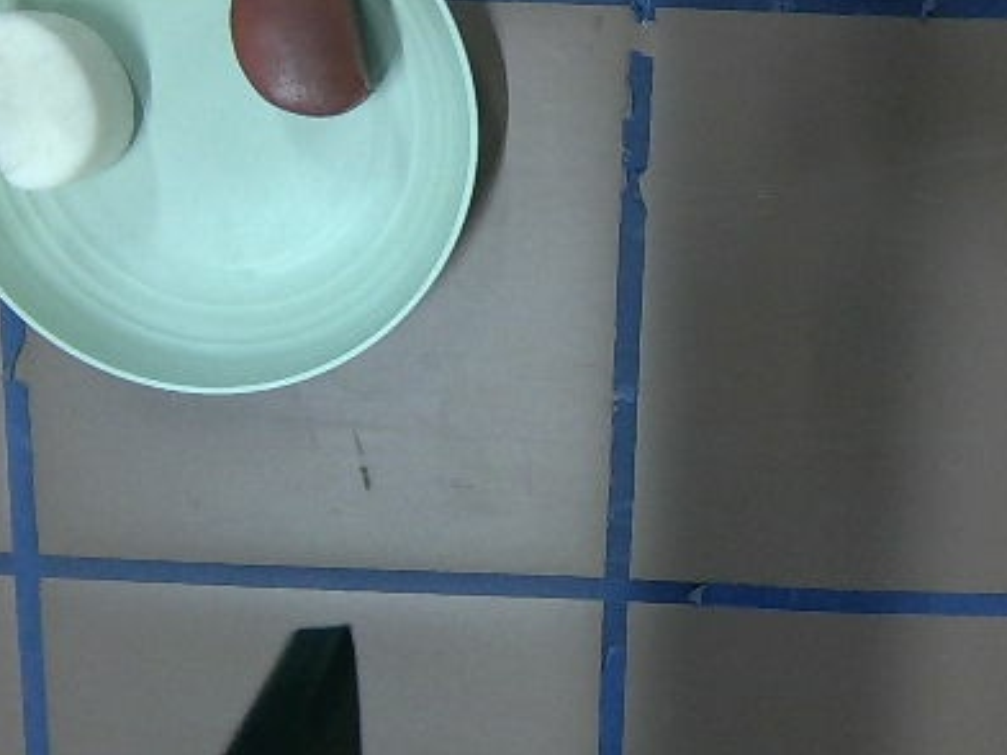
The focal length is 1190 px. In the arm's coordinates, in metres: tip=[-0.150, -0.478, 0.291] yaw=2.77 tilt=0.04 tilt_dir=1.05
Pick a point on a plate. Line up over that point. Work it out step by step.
Plate: pixel (258, 237)
Going straight down, the gripper lands at: (662, 260)
Error right in the picture ~ -0.155 m
Error up in the picture ~ 0.013 m
Picture right, in the arm's axes = (cos(yaw), sin(yaw)) = (cos(2.77), sin(2.77)) = (-0.932, 0.363)
Picture up, in the arm's axes = (-sin(yaw), cos(yaw)) = (-0.363, -0.932)
Move = error right * picture right + error up * picture up = -0.155 * (-0.932, 0.363) + 0.013 * (-0.363, -0.932) = (0.140, -0.068) m
Goal = tip + move = (-0.150, -0.478) + (0.140, -0.068) = (-0.010, -0.546) m
Length of the move = sqrt(0.140**2 + (-0.068)**2) = 0.156 m
Lined up before moving (within 0.02 m)? 0.156 >= 0.02, so no
